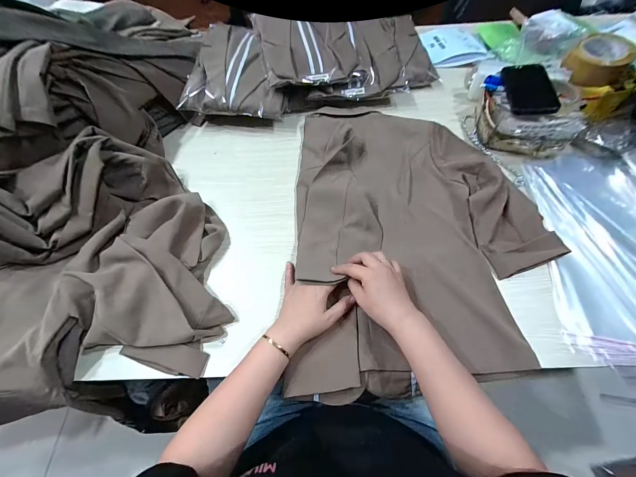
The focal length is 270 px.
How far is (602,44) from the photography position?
598 millimetres

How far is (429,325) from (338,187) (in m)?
0.30

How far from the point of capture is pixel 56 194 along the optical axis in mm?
473

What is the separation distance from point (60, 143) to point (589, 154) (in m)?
1.11

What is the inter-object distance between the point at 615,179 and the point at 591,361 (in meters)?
0.43

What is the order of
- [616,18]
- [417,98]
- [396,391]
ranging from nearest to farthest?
[396,391]
[417,98]
[616,18]

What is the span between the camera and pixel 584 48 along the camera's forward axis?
603mm

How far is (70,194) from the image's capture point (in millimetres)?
478

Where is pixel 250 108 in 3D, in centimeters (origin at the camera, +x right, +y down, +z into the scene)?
(-16.0, -31.0, 64.0)

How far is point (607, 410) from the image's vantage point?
102.4 centimetres

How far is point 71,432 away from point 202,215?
1208 millimetres

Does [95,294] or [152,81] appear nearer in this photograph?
[95,294]

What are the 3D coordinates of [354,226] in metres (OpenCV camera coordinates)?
(0.070, -0.024, 0.523)

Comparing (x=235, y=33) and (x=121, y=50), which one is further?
(x=235, y=33)

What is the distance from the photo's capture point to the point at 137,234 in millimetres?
503

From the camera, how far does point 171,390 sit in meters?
0.86

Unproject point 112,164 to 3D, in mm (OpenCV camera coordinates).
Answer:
(-389, -140, 510)

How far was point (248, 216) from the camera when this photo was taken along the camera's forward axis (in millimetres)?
598

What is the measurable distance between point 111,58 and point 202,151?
0.770 ft

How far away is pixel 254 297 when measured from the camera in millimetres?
574

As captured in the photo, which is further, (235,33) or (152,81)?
(235,33)

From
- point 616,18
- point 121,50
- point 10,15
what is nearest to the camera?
point 10,15

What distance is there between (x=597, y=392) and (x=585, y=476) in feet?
1.09
